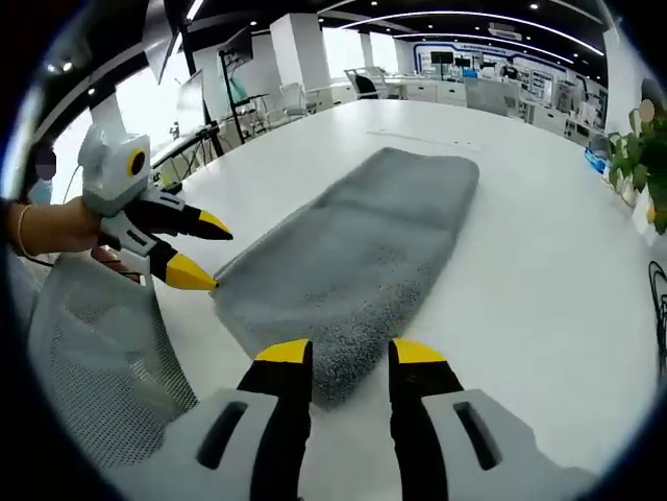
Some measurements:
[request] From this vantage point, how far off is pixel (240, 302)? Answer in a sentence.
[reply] Pixel (240, 302) sits 17.0 centimetres from the camera.
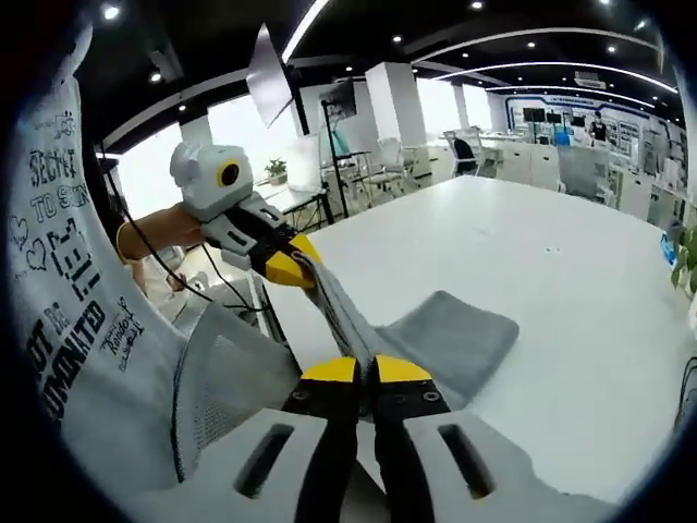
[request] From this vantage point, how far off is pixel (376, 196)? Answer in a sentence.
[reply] Pixel (376, 196) sits 370.0 centimetres from the camera.
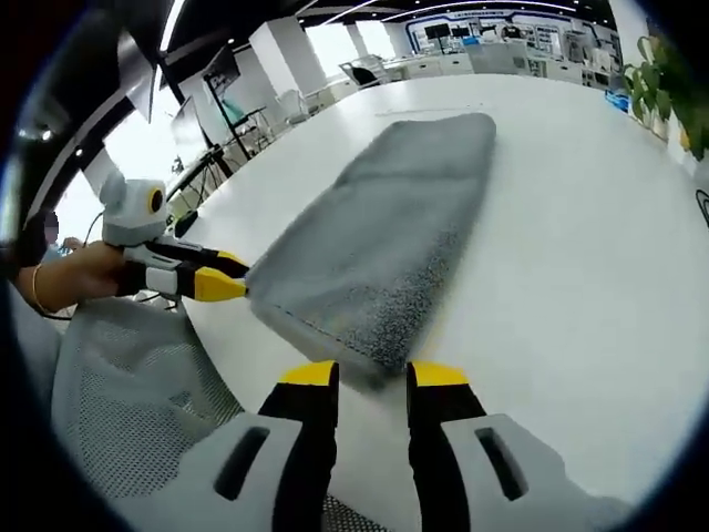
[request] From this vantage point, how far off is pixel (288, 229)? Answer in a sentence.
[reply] Pixel (288, 229) sits 22.7 centimetres from the camera.
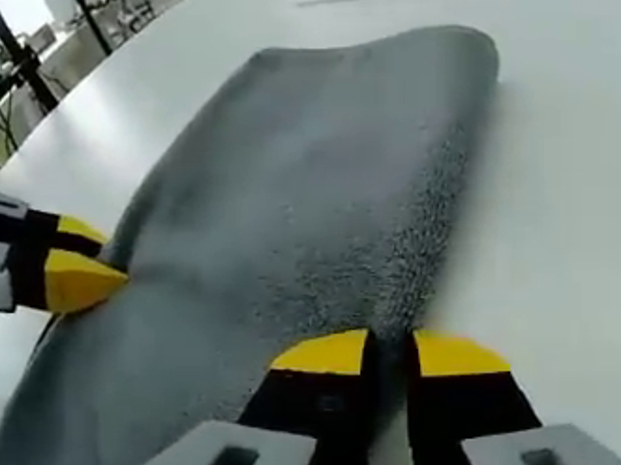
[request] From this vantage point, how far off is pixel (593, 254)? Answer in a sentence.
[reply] Pixel (593, 254) sits 11.5 centimetres from the camera.
